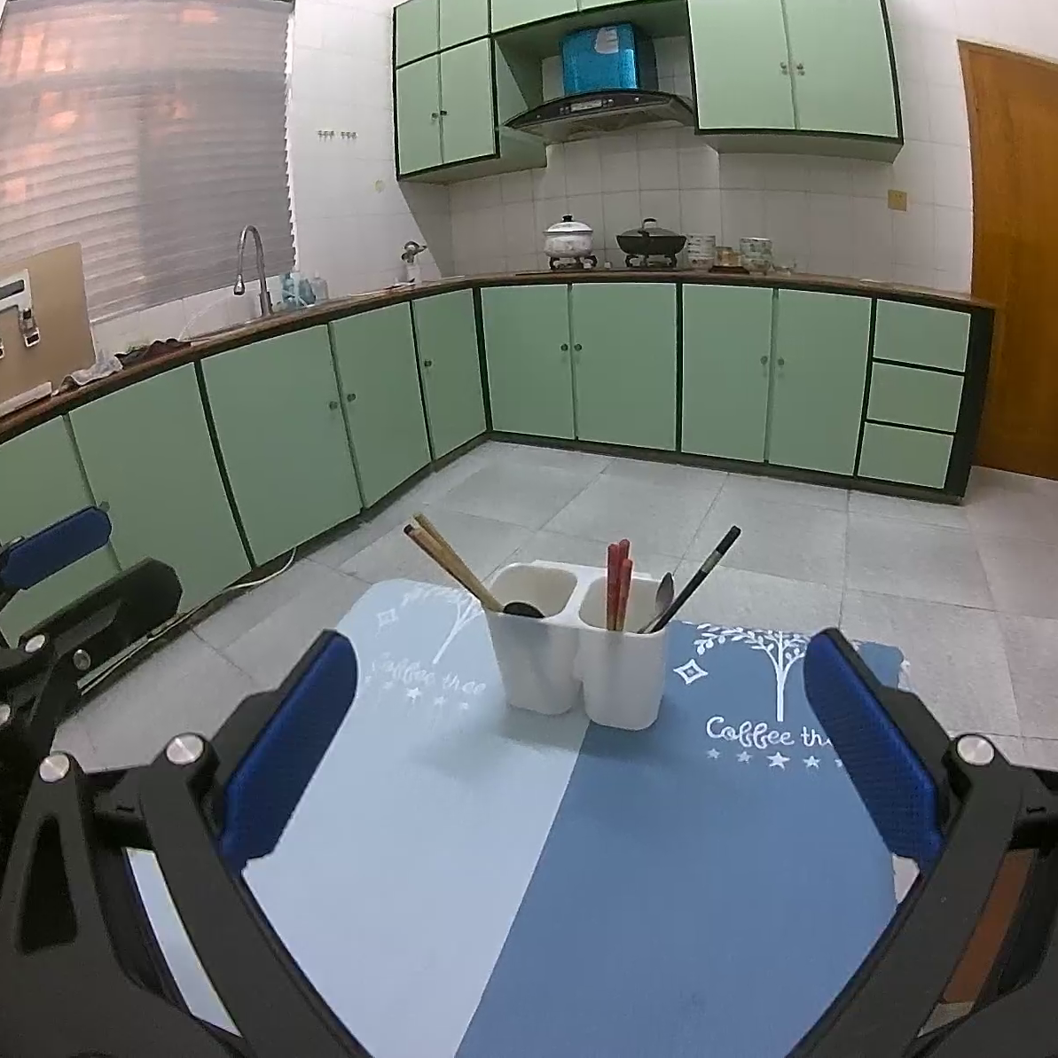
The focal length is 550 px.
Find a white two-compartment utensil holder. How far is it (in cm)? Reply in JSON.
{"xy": [551, 659], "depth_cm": 42.7}
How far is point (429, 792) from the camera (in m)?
0.384
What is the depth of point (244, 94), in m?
1.473
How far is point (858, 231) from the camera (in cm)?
198.4
